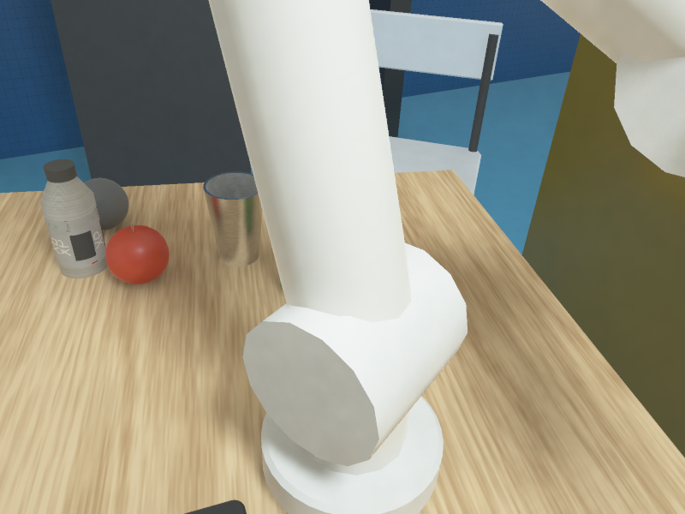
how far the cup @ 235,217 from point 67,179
about 17.7 centimeters
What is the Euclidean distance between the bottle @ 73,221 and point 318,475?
about 38.7 centimeters
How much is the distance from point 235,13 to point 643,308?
about 69.4 centimeters
